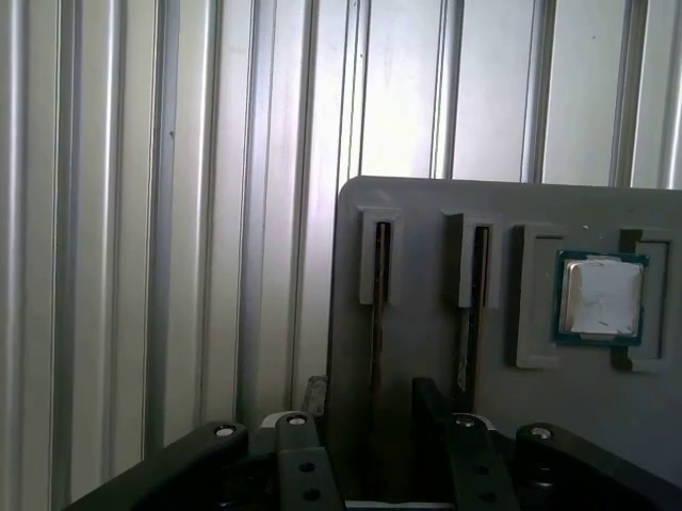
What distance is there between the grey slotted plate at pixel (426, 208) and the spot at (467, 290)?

3.7 cm

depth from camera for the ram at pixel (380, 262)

16.1 cm

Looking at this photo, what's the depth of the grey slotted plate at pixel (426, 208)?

17.1 cm

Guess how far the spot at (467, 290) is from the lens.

15.7 cm

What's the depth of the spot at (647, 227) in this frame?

17.2 cm

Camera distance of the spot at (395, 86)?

17.4 cm

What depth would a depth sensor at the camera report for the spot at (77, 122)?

17.2 cm

